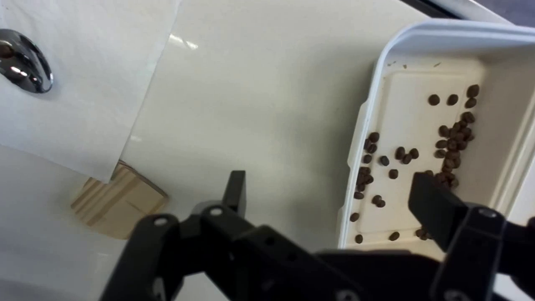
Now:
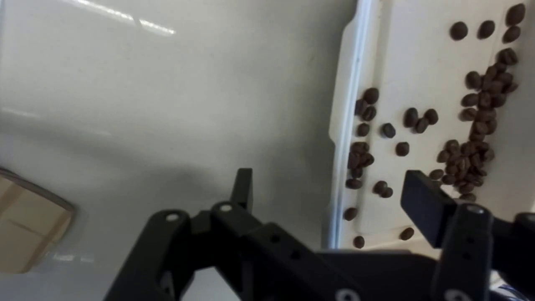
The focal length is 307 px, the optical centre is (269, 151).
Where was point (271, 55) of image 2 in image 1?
[310, 107]
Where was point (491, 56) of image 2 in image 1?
[456, 116]
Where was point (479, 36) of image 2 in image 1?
[448, 104]
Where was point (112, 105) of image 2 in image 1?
[206, 132]
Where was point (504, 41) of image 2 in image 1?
[465, 107]
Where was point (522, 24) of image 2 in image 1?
[477, 97]
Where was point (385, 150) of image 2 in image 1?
[381, 174]
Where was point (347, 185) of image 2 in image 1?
[354, 196]
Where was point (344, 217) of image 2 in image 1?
[350, 219]
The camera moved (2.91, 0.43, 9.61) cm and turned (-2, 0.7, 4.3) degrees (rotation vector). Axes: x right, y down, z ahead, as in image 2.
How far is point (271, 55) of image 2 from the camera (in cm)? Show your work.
In image 1: (310, 107)
Lens distortion: small
Without the rotation = (310, 107) rotated by (2, -0.7, -4.3) degrees = (303, 93)
Shift in y = 93 − 55 = 38 px
Pixels from centre = 93 − 151 = -58 px
Depth = (focal length × move down − pixels from centre × move ahead) / shift = (307 × 0.43 − (-58) × 9.61) / 38 = (132.01 − (-557.38)) / 38 = 689.39 / 38 = 18.1 cm
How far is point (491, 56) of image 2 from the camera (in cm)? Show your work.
In image 1: (456, 116)
Lens distortion: small
Without the rotation = (456, 116) rotated by (2, -0.7, -4.3) degrees = (448, 92)
Shift in x = 448 − 491 = -43 px
Pixels from centre = 448 − 269 = 179 px
Depth = (focal length × move right − pixels from centre × move ahead) / shift = (307 × 2.91 − 179 × 9.61) / (-43) = (893.37 − 1720.19) / (-43) = -826.82 / (-43) = 19.2 cm
